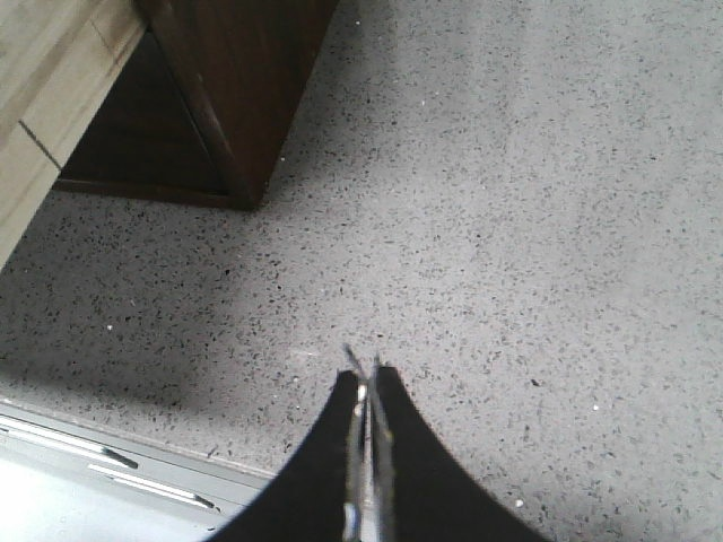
Operator: how far behind the spot at pixel 40,184, depth-wise, is the spot at pixel 227,264 (cm)? Just the number.
Robot: 11.7
Operator: Which is the more distant of the spot at pixel 585,169 and the spot at pixel 227,378?
Robot: spot at pixel 585,169
Operator: Based on this photo, what's the distance between the spot at pixel 40,184 and the spot at pixel 585,169 (cm)? Just the number.
Robot: 26.1
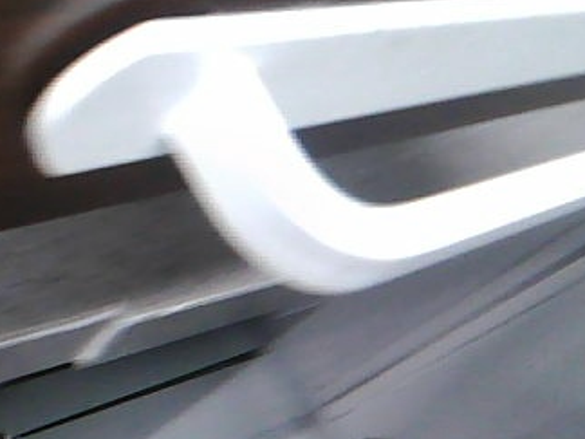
Operator: Which is the more distant of the spot at pixel 157,317 and the spot at pixel 412,58?
Robot: spot at pixel 157,317
Operator: Based on this photo, what's the distance between the spot at pixel 304,78 and the spot at pixel 31,138 (cm)? Just the number.
Robot: 4.0
